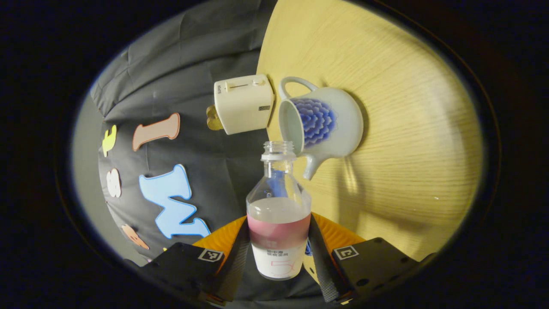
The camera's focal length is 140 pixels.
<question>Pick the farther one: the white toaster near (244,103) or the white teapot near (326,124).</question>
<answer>The white toaster.</answer>
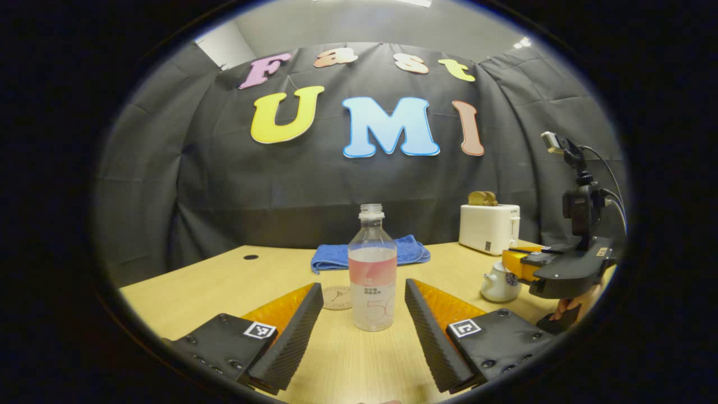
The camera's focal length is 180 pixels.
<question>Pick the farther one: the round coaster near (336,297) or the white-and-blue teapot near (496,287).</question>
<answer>The round coaster.</answer>
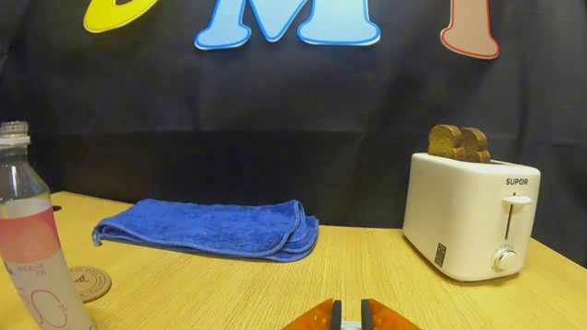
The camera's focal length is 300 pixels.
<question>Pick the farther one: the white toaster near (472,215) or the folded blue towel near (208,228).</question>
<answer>The folded blue towel.</answer>
